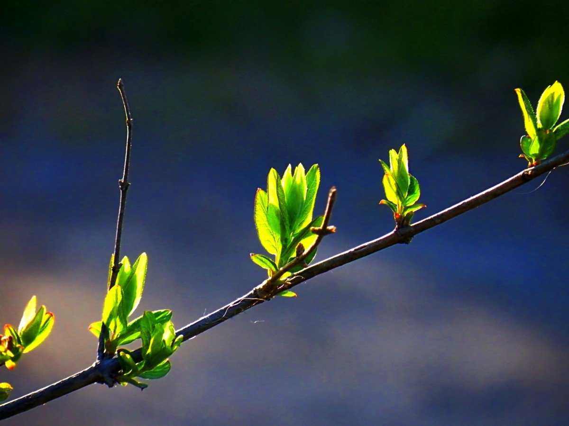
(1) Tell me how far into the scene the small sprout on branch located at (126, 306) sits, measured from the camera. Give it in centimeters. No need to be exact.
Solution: approximately 19 cm
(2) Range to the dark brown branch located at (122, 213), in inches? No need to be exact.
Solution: approximately 8 in
